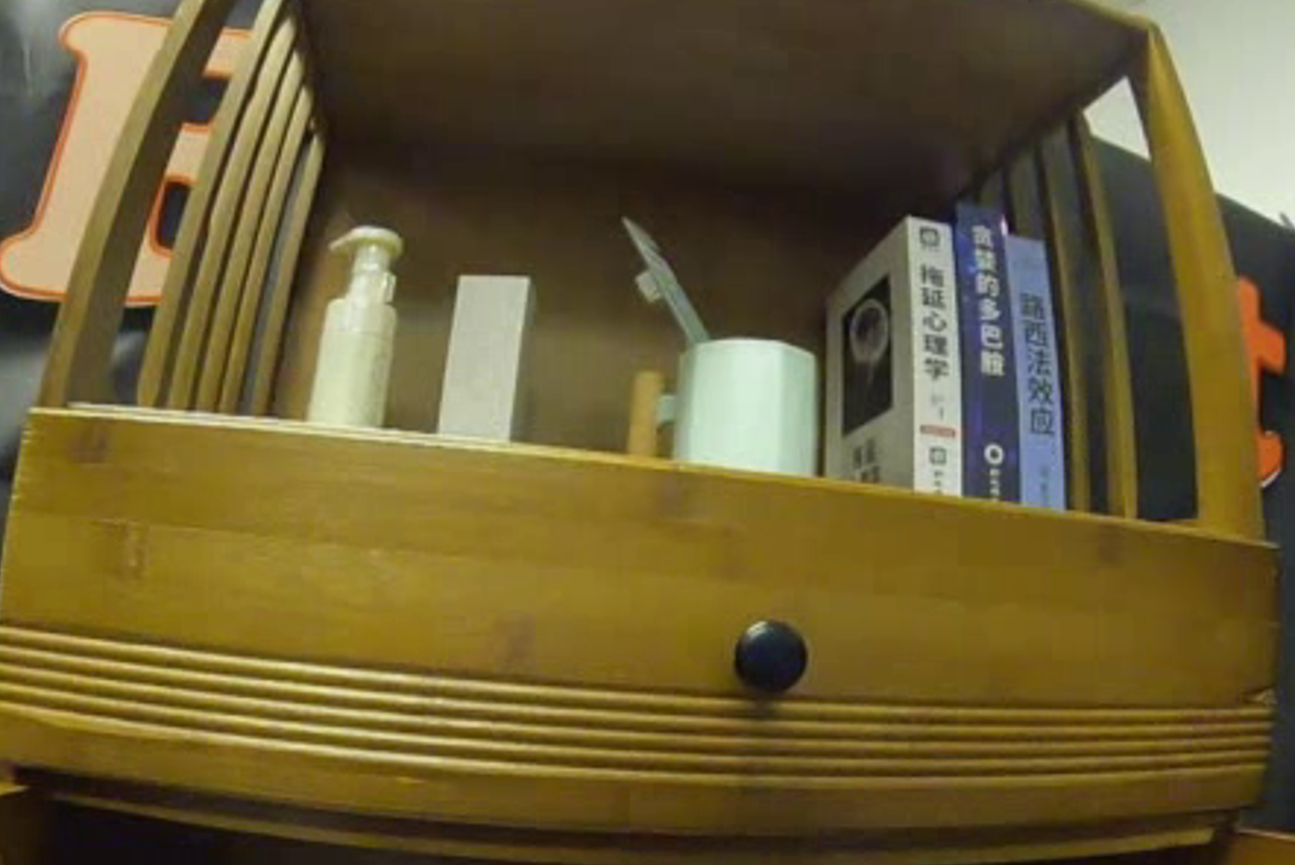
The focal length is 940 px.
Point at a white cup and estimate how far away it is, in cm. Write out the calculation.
Pixel: (745, 376)
Endpoints: (672, 398), (818, 410)
Apparent size = sqrt((818 - 672)^2 + (410 - 398)^2) = 146 px
Real size ≈ 7.5 cm
Depth = focal length * real size / apparent size = 940 * 7.5 / 146 = 48.3 cm
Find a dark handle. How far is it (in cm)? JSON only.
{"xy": [772, 649], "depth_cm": 28.8}
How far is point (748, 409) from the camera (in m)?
0.45
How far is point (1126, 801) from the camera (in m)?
0.31
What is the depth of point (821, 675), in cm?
30.3
